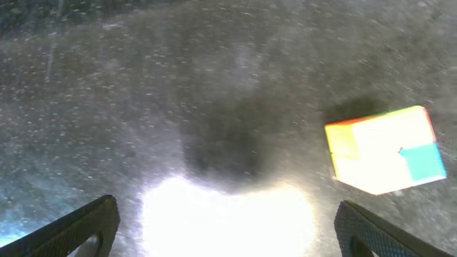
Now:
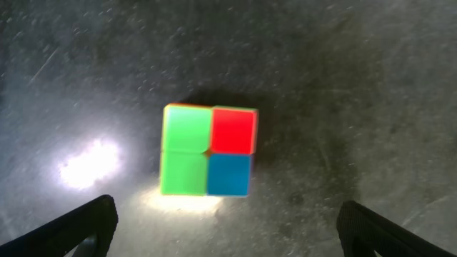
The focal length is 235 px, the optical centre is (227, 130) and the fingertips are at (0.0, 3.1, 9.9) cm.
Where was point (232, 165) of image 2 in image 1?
[423, 153]
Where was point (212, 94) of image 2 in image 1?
[352, 107]
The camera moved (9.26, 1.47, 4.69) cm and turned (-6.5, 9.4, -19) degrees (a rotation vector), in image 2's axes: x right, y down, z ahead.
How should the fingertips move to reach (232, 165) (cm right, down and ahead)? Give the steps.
Same point in image 1: (423, 153)
Lens distortion: small
With the camera's turn undone = (423, 153) rotated by (6.5, -9.4, 19) degrees = (352, 175)
Disparity in x = 352 - 232 = 120 px
Pixels from centre = 352 - 227 = 125 px
Depth = (focal length * move right - pixels from centre * move ahead) / disparity = (235 * 9.26 - 125 * 4.69) / 120 = (2176.1 - 586.25) / 120 = 1589.85 / 120 = 13.2 cm
Right of the camera = (x - centre x) * depth / focal length = (232 - 227) * 13.2 / 235 = 0.3 cm
Down from the camera = (y - centre y) * depth / focal length = (165 - 130) * 13.2 / 235 = 2.0 cm
From the fingertips = (right, down, depth) - fingertips = (0.3, 2.0, 13.2) - (0.0, 3.1, 9.9) = (0.3, -1.1, 3.3) cm
Between the fingers? no
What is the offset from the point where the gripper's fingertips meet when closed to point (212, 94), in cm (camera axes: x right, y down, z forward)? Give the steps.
Same point in image 1: (352, 107)
Lens distortion: small
With the camera's turn undone = (352, 107) rotated by (6.5, -9.4, 19) degrees = (312, 116)
Disparity in x = 312 - 212 = 100 px
Pixels from centre = 312 - 227 = 85 px
Depth = (focal length * move right - pixels from centre * move ahead) / disparity = (235 * 9.26 - 85 * 4.69) / 100 = (2176.1 - 398.65) / 100 = 1777.45 / 100 = 17.8 cm
Right of the camera = (x - centre x) * depth / focal length = (212 - 227) * 17.8 / 235 = -1.1 cm
Down from the camera = (y - centre y) * depth / focal length = (94 - 130) * 17.8 / 235 = -2.7 cm
From the fingertips = (right, down, depth) - fingertips = (-1.1, -2.7, 17.8) - (0.0, 3.1, 9.9) = (-1.1, -5.8, 7.9) cm
Between the fingers? no
